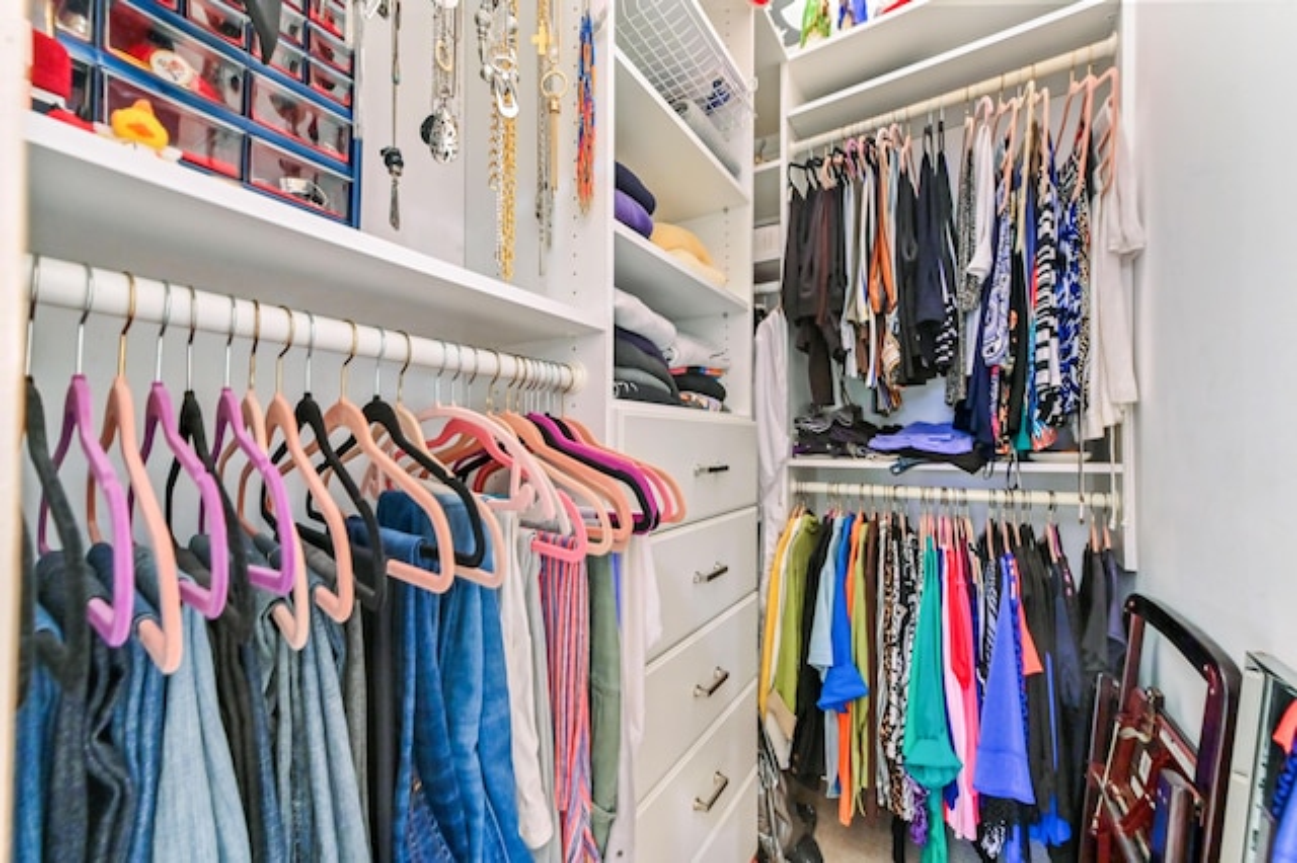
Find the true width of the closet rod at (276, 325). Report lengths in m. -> About 0.033 m
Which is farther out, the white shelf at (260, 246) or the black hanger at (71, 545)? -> The white shelf
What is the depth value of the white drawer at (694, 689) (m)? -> About 1.173 m
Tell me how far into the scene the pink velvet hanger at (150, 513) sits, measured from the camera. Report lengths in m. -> About 0.468 m
